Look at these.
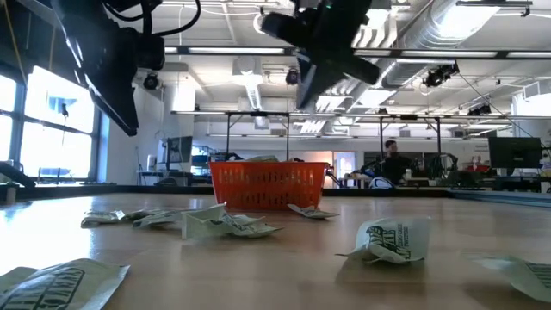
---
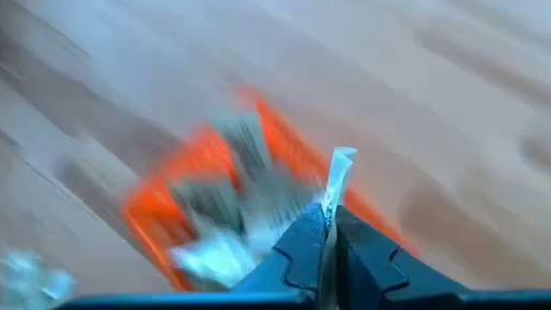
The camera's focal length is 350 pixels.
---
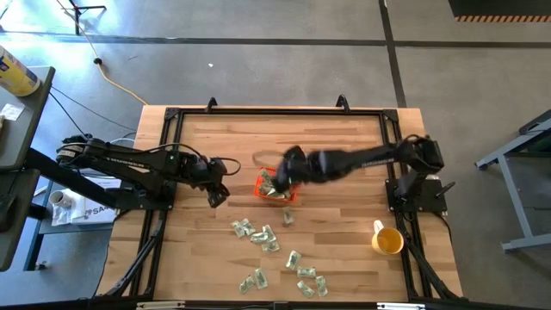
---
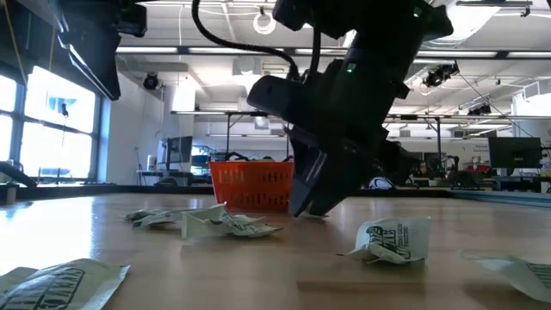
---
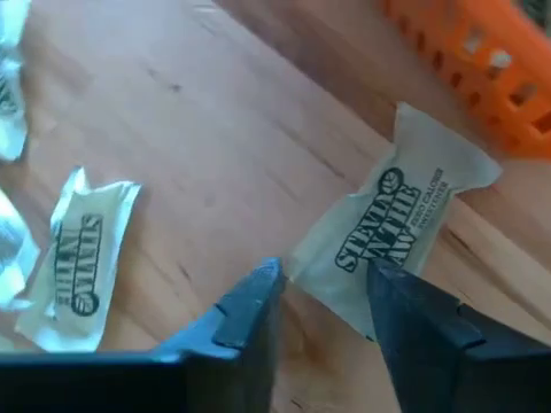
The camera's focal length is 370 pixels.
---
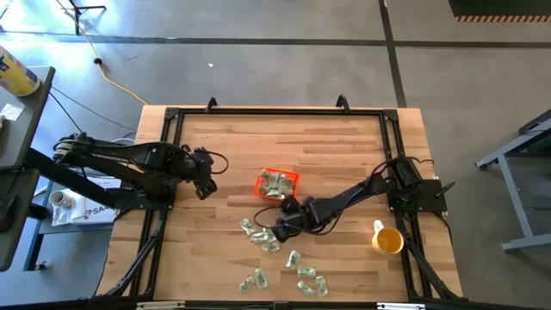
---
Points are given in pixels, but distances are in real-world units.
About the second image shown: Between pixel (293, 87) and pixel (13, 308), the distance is 26.9 centimetres.
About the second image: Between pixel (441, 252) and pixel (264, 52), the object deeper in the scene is pixel (264, 52).
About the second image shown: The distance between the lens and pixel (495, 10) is 27.5 centimetres.
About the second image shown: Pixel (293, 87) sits 28.6 centimetres from the camera.
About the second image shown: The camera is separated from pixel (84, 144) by 30.2 centimetres.
